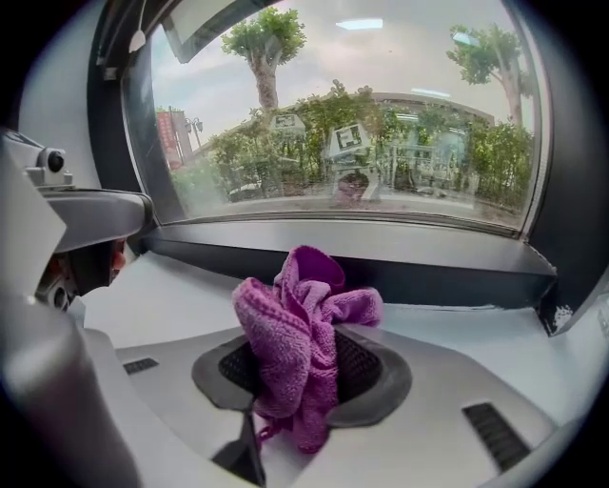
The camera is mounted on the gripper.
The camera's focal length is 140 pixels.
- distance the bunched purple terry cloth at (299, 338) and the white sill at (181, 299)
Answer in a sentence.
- The estimated distance from the white sill at (181, 299) to the bunched purple terry cloth at (299, 338) is 7.1 inches.
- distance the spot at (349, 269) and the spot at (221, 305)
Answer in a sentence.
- The estimated distance from the spot at (221, 305) to the spot at (349, 269) is 5.5 inches.
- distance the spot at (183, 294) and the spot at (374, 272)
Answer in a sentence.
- The estimated distance from the spot at (374, 272) to the spot at (183, 294) is 9.1 inches.
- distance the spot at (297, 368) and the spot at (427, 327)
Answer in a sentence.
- The estimated distance from the spot at (427, 327) to the spot at (297, 368) is 4.3 inches.
